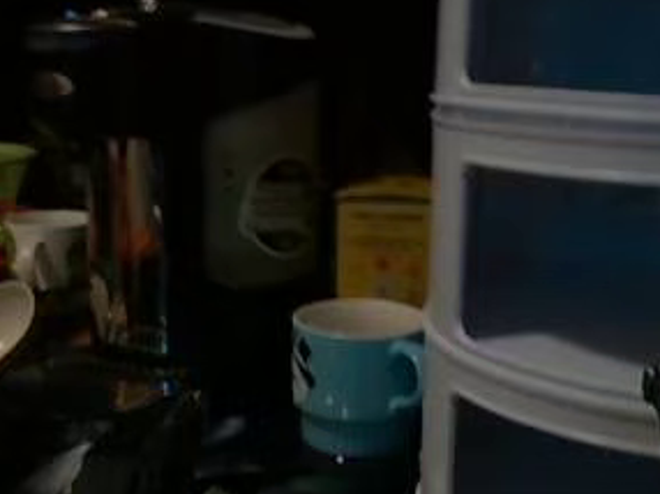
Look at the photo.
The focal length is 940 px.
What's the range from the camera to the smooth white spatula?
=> I don't see any smooth white spatula in this image.
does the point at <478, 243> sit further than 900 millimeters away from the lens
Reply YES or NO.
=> NO
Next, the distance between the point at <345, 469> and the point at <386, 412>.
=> Close to 42 millimeters.
